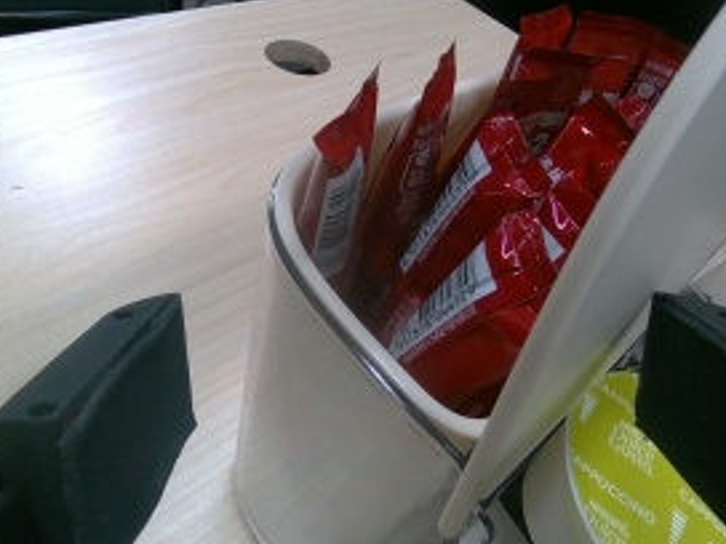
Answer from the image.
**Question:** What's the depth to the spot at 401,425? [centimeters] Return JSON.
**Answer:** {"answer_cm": 9.9}

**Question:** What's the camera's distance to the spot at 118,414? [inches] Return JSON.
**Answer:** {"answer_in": 2.8}

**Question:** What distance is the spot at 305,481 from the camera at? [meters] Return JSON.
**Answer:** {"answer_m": 0.144}

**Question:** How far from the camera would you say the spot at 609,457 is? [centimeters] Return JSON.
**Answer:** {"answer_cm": 12.0}

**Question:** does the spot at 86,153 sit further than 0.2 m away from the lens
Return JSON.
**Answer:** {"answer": true}

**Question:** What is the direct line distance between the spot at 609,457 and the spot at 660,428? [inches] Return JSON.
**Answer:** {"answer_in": 1.6}

